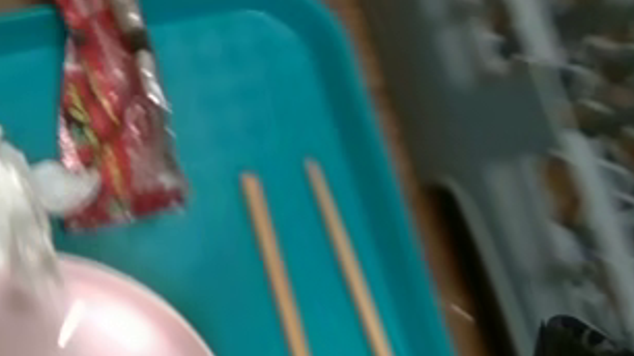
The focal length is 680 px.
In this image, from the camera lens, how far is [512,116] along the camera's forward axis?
0.277 metres

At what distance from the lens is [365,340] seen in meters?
0.322

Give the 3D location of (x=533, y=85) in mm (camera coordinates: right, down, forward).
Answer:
(83, -36, 263)

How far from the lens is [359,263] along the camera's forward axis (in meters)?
0.326

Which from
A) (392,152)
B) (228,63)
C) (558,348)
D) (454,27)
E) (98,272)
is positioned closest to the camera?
(558,348)

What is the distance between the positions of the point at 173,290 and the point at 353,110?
11.7cm

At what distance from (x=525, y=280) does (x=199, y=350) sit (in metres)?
0.141

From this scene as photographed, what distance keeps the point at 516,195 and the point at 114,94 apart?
0.171 metres

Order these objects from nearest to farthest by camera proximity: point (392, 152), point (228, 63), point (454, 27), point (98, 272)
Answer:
point (98, 272), point (454, 27), point (228, 63), point (392, 152)

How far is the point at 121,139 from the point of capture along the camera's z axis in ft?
0.862

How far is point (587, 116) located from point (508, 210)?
4.47 inches

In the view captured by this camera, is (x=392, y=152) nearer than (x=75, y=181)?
No

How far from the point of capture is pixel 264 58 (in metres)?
0.322

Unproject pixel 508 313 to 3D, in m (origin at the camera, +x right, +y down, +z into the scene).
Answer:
(0.084, 0.059, 0.312)

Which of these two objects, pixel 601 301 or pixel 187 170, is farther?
pixel 187 170

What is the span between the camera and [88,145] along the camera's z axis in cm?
27.1

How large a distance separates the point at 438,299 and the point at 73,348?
6.74 inches

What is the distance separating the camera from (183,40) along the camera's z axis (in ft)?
1.011

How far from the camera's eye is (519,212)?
0.964 feet

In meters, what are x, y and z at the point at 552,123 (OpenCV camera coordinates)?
(0.089, -0.021, 0.261)

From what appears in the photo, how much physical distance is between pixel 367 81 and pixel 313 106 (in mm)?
33

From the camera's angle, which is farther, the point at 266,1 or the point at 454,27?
the point at 266,1

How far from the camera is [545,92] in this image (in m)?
0.260
